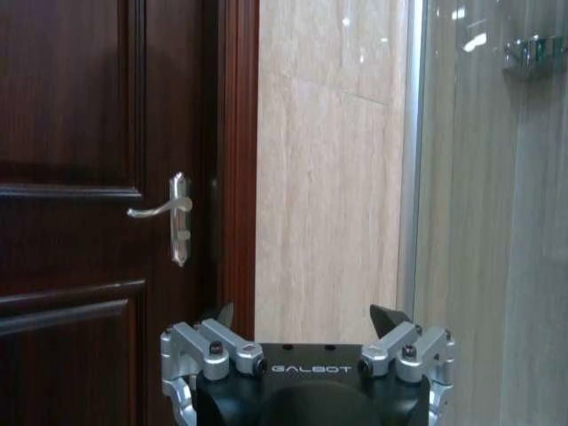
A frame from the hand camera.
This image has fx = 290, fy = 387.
The Euclidean distance from the metal handle at (173, 213) to pixel (491, 61) measures 127.5cm.
In camera coordinates, the metal handle at (173, 213) has a depth of 58.8cm.
Ranking pixel (491, 61) and pixel (420, 123) by depth, the farther comes out as pixel (491, 61).
